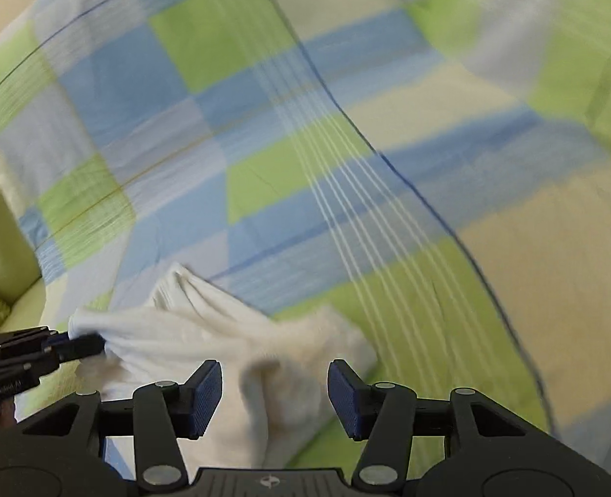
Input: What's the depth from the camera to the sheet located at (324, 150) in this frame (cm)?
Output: It's roughly 38.8 centimetres from the lens.
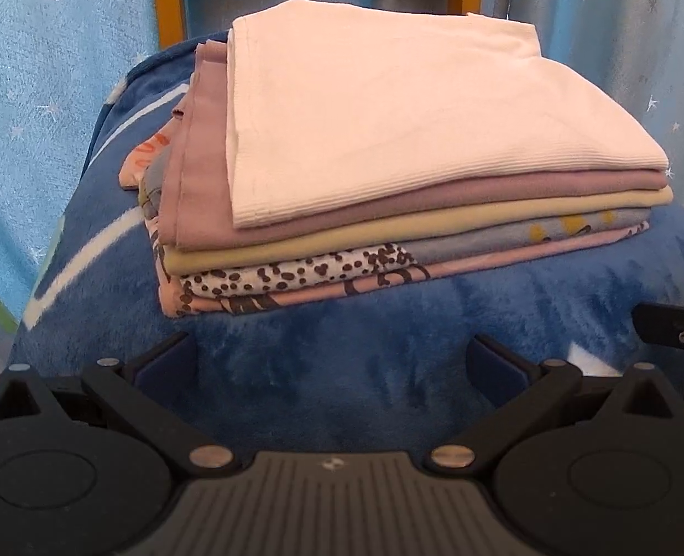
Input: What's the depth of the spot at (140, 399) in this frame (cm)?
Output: It's roughly 7.7 centimetres from the lens.
